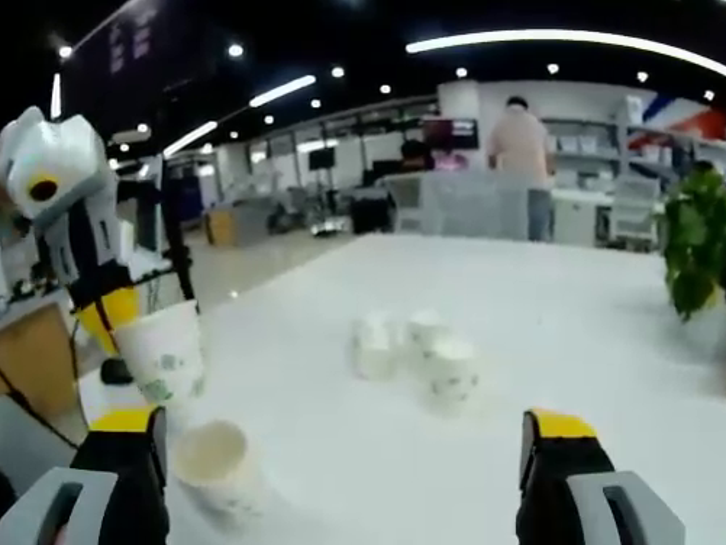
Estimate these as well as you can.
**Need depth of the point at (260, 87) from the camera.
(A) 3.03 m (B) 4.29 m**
B

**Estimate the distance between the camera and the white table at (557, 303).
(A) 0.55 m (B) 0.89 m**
A

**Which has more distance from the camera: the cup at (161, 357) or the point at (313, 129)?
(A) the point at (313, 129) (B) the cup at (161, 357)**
A

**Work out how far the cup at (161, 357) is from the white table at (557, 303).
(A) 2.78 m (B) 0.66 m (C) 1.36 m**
B

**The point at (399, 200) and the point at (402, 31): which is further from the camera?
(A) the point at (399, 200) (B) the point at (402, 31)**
B

